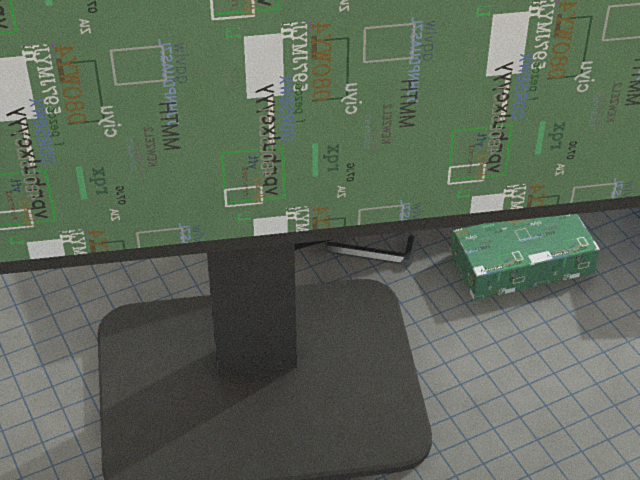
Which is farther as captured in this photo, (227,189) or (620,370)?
(620,370)

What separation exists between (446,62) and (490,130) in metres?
0.061

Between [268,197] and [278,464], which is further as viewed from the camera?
[278,464]

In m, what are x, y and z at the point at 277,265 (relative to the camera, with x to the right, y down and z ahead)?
(-0.027, 0.016, 0.821)

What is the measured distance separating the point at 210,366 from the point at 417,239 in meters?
0.204

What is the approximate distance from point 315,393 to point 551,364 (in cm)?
17.1

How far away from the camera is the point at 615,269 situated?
0.977m

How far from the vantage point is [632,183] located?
31.53 inches

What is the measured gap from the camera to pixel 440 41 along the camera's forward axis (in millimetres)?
700

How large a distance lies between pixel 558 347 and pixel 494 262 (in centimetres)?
7.8

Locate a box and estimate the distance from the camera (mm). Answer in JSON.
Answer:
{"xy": [522, 254], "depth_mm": 951}

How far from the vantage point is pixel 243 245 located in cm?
79.0

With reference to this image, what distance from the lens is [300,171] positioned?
2.469 feet

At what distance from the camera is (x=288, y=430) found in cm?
86.0

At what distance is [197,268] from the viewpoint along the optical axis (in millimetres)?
978

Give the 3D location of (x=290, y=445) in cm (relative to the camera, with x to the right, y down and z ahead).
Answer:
(-2.0, 13.6, 85.1)

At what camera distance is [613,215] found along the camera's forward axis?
40.11 inches

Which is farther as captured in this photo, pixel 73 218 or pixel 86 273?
pixel 86 273
